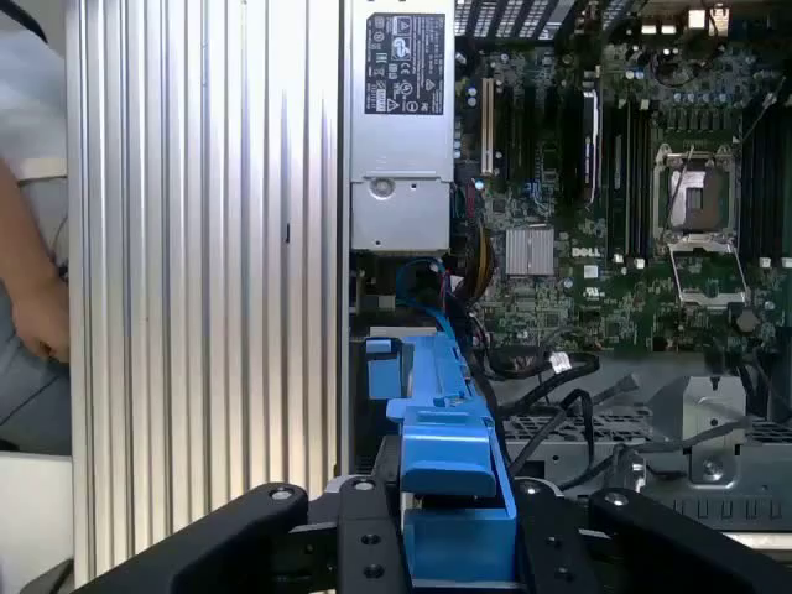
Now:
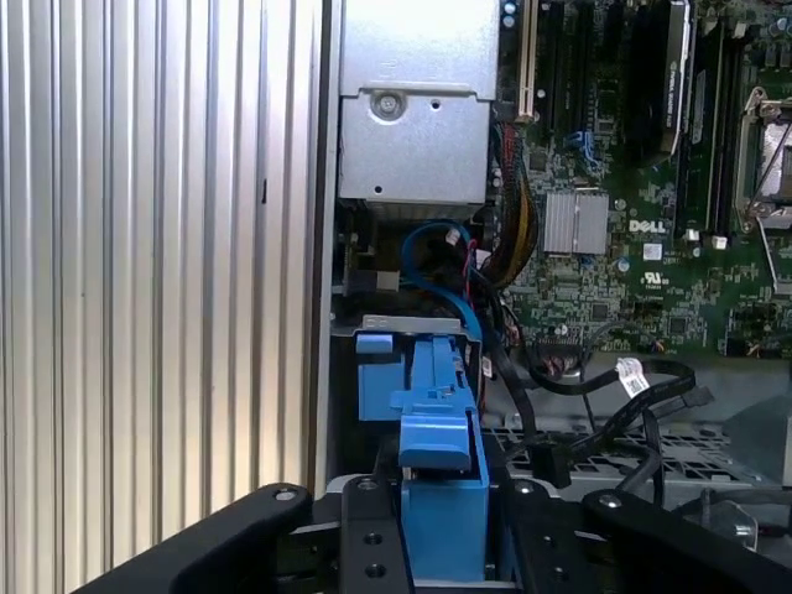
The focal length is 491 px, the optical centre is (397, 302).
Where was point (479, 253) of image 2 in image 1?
[453, 278]
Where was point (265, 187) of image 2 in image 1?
[288, 230]
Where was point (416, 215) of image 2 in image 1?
[405, 255]
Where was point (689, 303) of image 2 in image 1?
[622, 310]
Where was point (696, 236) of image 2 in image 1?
[620, 259]
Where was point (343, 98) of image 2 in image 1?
[352, 183]
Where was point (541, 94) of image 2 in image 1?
[498, 155]
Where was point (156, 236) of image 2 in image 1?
[204, 271]
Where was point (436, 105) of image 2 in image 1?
[414, 186]
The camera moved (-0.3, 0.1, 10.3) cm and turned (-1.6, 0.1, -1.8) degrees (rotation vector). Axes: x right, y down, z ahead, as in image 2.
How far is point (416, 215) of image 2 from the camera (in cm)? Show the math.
In image 1: (405, 255)
Lens distortion: small
With the camera's turn undone = (405, 255) rotated by (1.6, -0.1, 1.8) degrees = (406, 241)
Parallax in y = 241 − 215 = 26 px
Pixels from centre = 241 − 302 = -61 px
Depth = (focal length × move down − pixels from centre × move ahead) ÷ parallax = (491 × 0.1 − (-61) × 10.3) ÷ 26 = (49.1 − (-628.3)) ÷ 26 = 677.4 ÷ 26 = 26.1 cm
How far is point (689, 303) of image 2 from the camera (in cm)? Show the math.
In image 1: (622, 310)
Lens distortion: small
With the camera's turn undone = (622, 310) rotated by (1.6, -0.1, 1.8) degrees = (621, 303)
Parallax in x = 621 − 689 = -68 px
Pixels from centre = 621 − 397 = 224 px
Depth = (focal length × move right − pixels from centre × move ahead) ÷ parallax = (491 × (-0.3) − 224 × 10.3) ÷ (-68) = (-147.3 − 2307.2) ÷ (-68) = -2454.5 ÷ (-68) = 36.1 cm
